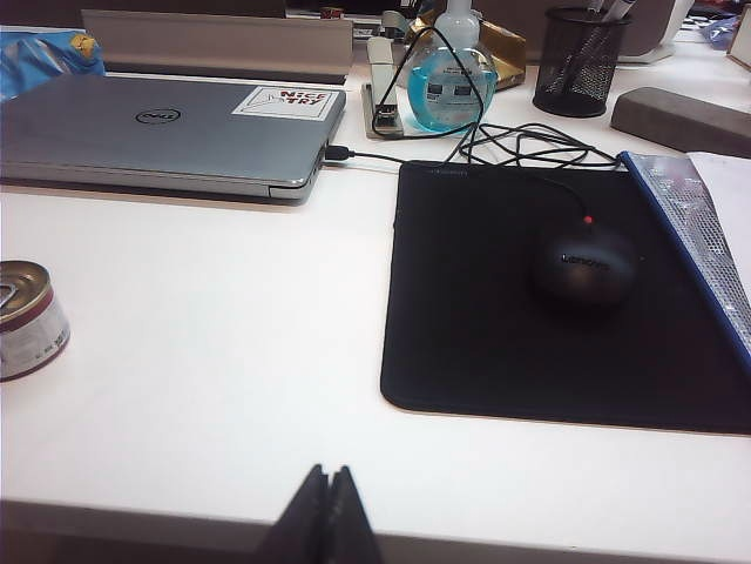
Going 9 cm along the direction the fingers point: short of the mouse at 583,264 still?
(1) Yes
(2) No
1
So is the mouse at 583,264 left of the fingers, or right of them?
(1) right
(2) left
1
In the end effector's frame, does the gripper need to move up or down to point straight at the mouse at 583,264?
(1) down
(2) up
1
